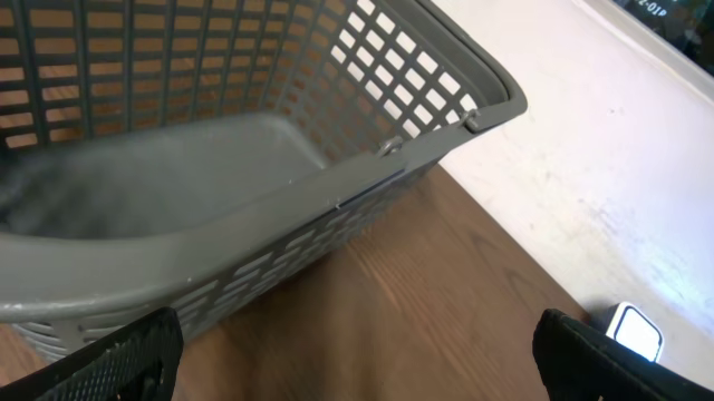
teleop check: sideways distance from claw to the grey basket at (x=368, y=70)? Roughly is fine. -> right by 1 cm
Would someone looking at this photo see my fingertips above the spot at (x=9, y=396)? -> yes
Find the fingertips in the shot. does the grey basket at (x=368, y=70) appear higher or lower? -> higher
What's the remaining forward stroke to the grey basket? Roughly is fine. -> 39 cm
